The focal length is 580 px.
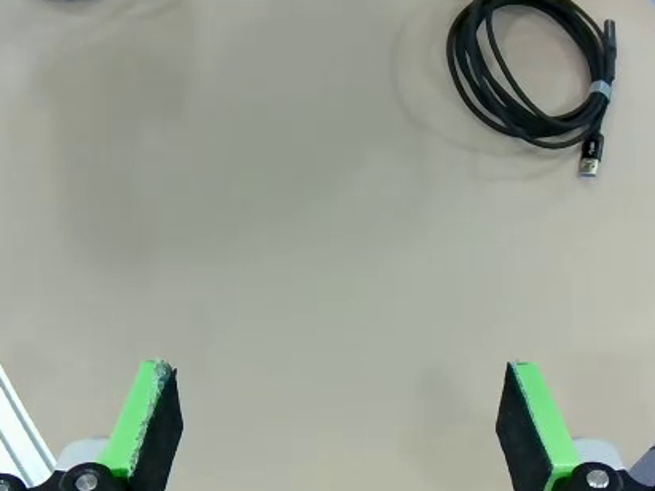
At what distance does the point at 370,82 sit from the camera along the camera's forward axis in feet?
1.30

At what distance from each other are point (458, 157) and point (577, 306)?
0.13 m

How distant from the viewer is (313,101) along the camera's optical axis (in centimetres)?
39.1

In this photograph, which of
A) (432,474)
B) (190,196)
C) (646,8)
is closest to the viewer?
(432,474)

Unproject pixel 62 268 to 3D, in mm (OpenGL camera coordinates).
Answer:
(-177, -16, -360)

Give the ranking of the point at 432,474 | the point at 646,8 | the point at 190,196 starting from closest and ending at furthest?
the point at 432,474 < the point at 190,196 < the point at 646,8

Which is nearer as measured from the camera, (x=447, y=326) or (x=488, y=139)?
(x=447, y=326)

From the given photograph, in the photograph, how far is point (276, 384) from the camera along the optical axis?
352 millimetres

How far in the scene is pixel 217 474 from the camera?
33.9cm

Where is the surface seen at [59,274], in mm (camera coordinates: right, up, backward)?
(-179, -20, -359)

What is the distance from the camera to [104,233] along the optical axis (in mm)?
366

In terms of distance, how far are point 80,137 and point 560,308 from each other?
353 millimetres

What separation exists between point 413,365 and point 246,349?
10.6 centimetres

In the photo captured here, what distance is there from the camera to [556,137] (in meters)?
0.39

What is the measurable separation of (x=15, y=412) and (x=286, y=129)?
269mm

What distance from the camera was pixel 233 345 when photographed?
1.167 ft

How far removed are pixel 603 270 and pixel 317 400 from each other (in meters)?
0.22

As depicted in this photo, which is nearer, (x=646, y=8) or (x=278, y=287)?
(x=278, y=287)

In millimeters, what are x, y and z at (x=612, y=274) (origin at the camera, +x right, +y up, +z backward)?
(202, -22, -375)

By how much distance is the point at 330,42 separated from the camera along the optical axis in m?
0.40

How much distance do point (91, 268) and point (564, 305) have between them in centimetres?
31.9

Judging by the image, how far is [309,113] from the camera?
0.39 meters
